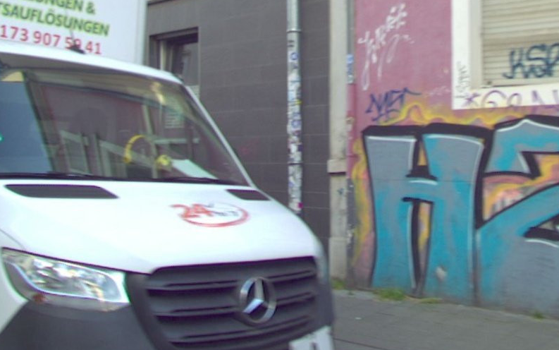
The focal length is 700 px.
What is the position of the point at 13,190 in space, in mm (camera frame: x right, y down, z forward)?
(-1198, 66, 3219)

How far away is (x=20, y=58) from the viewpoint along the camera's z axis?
390cm

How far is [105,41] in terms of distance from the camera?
5433 millimetres

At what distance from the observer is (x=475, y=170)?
6.08 m

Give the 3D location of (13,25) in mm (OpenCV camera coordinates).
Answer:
(-1845, -1013, 4889)

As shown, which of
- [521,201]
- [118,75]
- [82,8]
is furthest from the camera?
[521,201]

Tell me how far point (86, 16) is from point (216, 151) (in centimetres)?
168

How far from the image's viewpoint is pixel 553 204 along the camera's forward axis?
5.61 metres

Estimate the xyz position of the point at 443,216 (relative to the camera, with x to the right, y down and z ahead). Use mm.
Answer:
(1463, 360, 6277)

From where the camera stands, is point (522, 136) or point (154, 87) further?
point (522, 136)

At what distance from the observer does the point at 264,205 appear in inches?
153

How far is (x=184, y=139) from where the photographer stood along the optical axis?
4661 millimetres

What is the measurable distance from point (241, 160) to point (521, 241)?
2.60 m

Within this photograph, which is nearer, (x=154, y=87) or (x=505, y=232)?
(x=154, y=87)

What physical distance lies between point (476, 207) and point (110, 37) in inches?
132

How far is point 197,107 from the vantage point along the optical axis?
15.4ft

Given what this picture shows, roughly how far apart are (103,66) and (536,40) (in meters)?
3.66

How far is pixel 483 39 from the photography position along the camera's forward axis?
6.20 metres

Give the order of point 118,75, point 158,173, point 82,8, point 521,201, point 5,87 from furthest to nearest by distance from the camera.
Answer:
1. point 521,201
2. point 82,8
3. point 5,87
4. point 118,75
5. point 158,173

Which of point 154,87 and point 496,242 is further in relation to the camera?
point 496,242

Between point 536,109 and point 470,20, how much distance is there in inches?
38.3

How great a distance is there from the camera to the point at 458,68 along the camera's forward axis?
20.1 feet

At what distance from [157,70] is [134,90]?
483 millimetres
